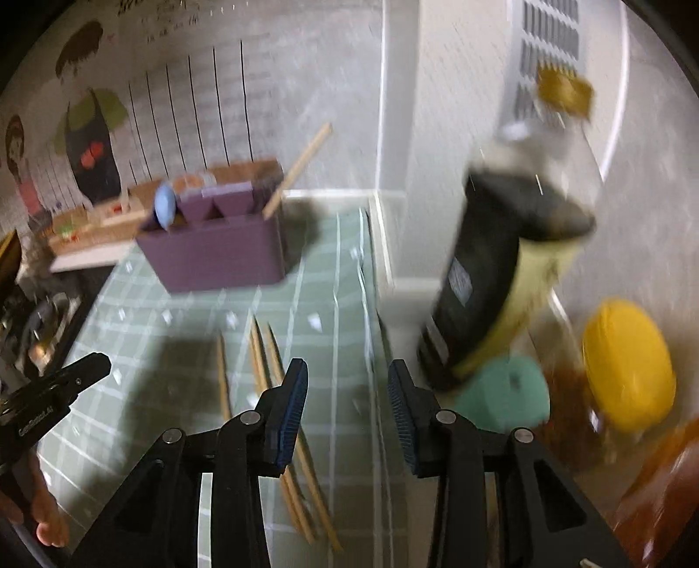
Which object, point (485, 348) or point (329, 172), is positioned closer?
point (485, 348)

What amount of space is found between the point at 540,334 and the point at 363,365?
0.20 metres

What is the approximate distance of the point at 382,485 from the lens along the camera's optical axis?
0.18 meters

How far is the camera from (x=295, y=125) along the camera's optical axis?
314 millimetres

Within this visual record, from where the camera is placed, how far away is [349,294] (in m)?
0.31

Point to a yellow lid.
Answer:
(625, 367)

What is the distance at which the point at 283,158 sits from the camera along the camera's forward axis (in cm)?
35.2

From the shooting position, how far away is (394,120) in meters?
0.23

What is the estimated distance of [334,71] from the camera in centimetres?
25.5

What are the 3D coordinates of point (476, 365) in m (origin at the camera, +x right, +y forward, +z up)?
(0.102, 0.193, -0.055)

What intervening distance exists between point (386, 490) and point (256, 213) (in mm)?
329

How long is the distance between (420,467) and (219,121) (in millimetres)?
434

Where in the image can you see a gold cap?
(565,91)

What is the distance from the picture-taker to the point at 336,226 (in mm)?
394

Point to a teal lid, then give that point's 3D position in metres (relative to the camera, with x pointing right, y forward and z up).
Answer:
(507, 393), at (0.087, 0.122, -0.053)

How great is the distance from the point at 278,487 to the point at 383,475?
0.09 m

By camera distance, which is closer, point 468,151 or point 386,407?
point 468,151

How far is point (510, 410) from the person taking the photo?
11.5 cm

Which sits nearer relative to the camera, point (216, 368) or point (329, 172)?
point (216, 368)

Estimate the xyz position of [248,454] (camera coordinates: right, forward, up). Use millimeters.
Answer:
(-27, 61, -43)
